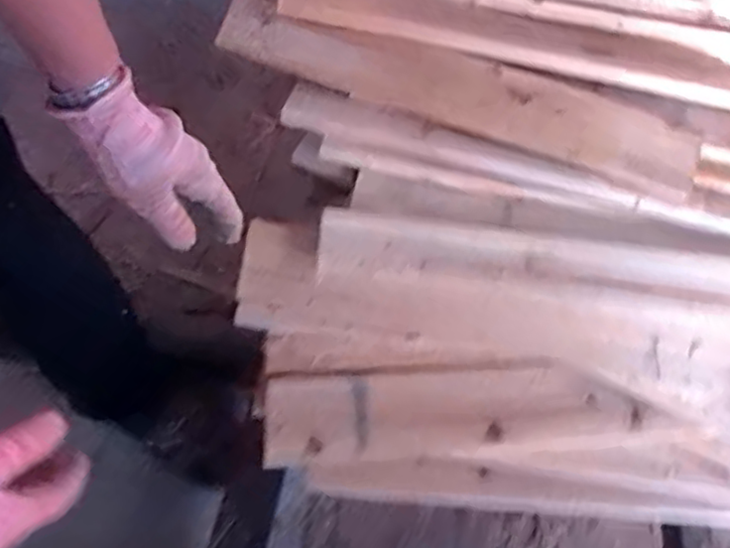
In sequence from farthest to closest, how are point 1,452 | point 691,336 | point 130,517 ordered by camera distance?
point 130,517, point 691,336, point 1,452

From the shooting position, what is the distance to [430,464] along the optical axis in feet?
2.260

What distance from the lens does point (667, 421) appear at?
26.91 inches

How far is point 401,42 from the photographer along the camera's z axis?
0.668 meters

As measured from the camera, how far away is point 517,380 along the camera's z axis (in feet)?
2.265

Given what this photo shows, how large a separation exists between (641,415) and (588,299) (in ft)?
0.503

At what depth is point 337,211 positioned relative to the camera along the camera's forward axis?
2.099ft

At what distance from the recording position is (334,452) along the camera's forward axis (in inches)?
26.88

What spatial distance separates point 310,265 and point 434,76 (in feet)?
0.756

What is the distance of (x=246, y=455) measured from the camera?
0.880m

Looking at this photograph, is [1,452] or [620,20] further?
[620,20]

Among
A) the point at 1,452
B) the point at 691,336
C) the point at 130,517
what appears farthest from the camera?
the point at 130,517

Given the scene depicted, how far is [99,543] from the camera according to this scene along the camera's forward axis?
0.867 meters

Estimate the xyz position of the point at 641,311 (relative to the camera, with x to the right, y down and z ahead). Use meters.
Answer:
(0.268, 0.035, 0.631)

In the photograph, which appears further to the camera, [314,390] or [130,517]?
[130,517]

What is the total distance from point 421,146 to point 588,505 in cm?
40.6

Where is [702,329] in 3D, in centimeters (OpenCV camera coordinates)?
(32.7, 5.3, 62.9)

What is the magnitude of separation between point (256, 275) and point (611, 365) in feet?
1.213

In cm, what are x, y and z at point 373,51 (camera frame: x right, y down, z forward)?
(1.0, -22.7, 66.8)

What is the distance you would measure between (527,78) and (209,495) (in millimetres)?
653

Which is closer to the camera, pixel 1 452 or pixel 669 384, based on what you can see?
pixel 1 452

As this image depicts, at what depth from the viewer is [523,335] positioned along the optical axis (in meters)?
0.655

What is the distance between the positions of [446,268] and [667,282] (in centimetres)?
21.3
